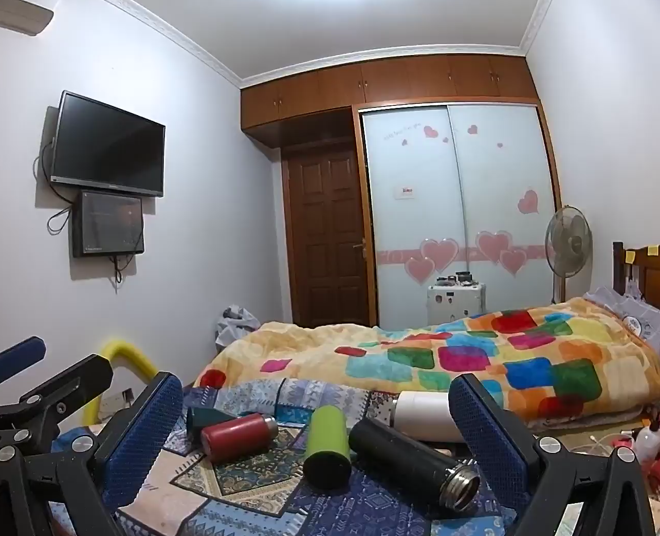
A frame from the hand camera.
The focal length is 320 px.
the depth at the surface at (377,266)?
2.38 meters
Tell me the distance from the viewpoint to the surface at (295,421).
0.70 meters
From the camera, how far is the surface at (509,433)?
0.07 meters
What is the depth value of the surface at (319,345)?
1.10 meters
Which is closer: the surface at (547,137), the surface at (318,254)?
The surface at (547,137)
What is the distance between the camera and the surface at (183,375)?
1.67 meters
